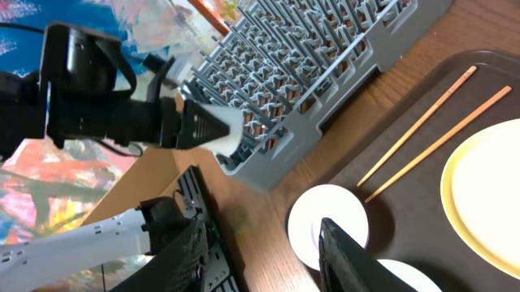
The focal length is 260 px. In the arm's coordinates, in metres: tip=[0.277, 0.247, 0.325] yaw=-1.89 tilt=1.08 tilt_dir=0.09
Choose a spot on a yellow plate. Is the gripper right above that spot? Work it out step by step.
Yellow plate: pixel (481, 173)
Where the gripper would land: (416, 279)
Offset right in the image ≈ 0.103 m
Offset up in the image ≈ 0.115 m
Image right, in the arm's axes = (cos(yaw), sin(yaw)) = (cos(-1.89), sin(-1.89)) = (-0.314, -0.949)
Image up, in the arm's axes = (-sin(yaw), cos(yaw)) = (0.949, -0.314)
Move = offset right * image right + offset up * image up = 0.103 * (-0.314, -0.949) + 0.115 * (0.949, -0.314) = (0.077, -0.134) m
New position = tip + move = (0.277, 0.247) + (0.077, -0.134) = (0.354, 0.113) m
Length of the move = sqrt(0.077^2 + (-0.134)^2) = 0.155 m
Lined up (within 0.02 m)? 0.155 >= 0.02, so no
